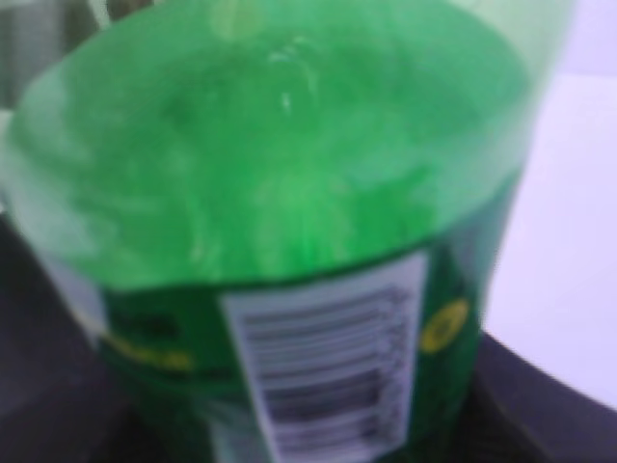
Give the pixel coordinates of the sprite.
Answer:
[289,174]

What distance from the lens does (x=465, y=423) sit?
67 mm

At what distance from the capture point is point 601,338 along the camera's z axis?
188 mm

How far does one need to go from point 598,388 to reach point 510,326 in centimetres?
3.6

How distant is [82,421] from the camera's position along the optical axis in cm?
6.4

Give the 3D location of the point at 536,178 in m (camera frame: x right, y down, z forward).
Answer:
(0.119, -0.018, 0.251)

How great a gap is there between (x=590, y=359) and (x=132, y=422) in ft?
0.585

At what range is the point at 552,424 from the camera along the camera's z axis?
0.200 ft

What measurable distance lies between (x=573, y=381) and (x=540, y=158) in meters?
0.128

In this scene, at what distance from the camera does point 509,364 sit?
0.079m

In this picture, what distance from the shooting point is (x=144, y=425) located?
0.066m

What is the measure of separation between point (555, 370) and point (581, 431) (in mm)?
139

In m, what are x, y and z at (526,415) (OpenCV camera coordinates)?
(0.029, 0.027, 0.064)

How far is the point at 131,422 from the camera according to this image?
0.064 metres

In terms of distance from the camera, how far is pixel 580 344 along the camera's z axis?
0.187 meters
